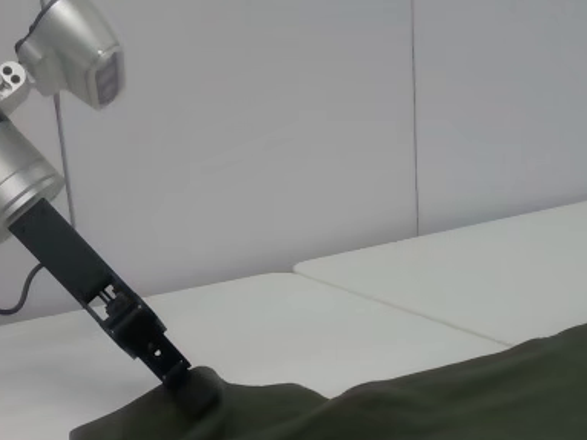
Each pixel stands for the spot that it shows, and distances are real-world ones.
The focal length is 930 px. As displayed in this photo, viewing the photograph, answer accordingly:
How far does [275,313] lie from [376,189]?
274 millimetres

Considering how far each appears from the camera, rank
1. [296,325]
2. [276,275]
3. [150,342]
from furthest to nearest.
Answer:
[276,275] > [296,325] > [150,342]

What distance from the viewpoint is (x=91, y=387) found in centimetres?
63.3

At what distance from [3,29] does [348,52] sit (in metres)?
0.346

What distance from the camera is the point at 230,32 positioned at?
0.892 m

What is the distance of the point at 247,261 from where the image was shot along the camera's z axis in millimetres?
933

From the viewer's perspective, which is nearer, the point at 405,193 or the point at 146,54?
the point at 146,54

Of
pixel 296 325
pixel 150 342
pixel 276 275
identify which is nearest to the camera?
pixel 150 342

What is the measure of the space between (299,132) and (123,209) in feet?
0.660

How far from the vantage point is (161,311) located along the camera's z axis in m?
0.807

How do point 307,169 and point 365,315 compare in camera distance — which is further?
point 307,169

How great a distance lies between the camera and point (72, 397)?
0.615 meters

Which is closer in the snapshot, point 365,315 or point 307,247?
point 365,315

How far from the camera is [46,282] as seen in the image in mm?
829

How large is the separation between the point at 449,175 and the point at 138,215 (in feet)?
1.238

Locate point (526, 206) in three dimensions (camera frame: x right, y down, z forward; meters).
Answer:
(0.283, -0.017, 1.126)

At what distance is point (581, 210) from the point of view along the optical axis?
111.9 centimetres

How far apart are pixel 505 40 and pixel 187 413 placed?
68.0 centimetres

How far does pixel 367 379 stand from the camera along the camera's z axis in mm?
612

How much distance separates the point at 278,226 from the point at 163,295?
0.150 meters

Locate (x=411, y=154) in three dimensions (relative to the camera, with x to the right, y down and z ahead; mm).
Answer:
(130, -72, 1024)

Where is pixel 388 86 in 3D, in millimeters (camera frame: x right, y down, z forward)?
(101, -142, 995)

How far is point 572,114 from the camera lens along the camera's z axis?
3.741 feet
